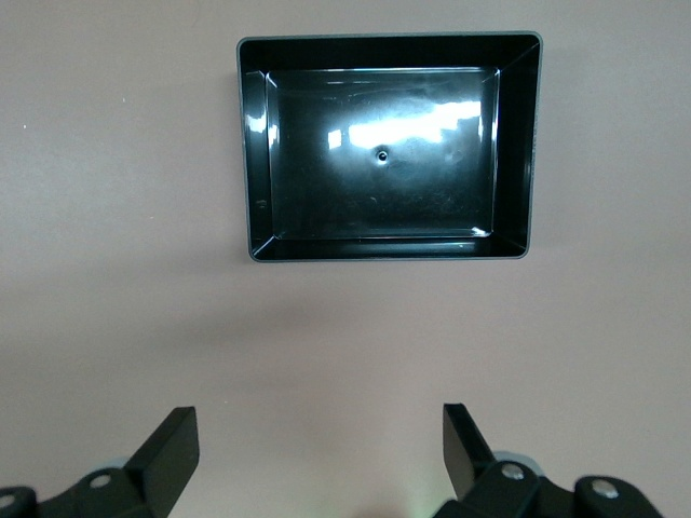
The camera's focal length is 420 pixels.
Which way should the end effector shift to line up with the black tray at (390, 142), left or right? Tell me briefly.
Looks like right.
Along the approach axis only, how far from the fingertips to the black tray? Tell me briefly.
Something like 16.0 in.
Check the wrist cam and decide if the hand goes up or down to aim at the black tray. Answer in a sentence.
It's up.
